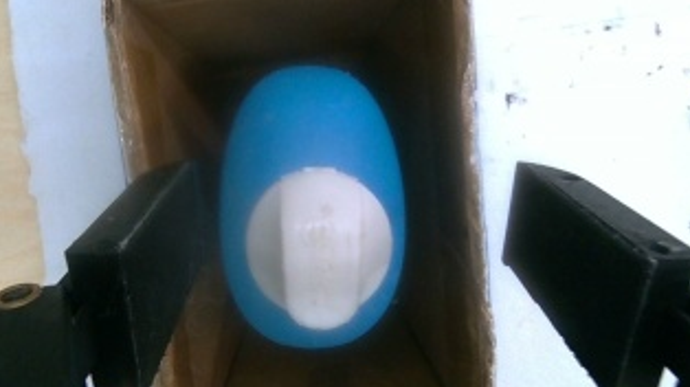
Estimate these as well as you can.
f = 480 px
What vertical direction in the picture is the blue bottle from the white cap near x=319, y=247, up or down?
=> Up.
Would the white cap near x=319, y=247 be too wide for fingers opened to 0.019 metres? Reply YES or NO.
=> YES.
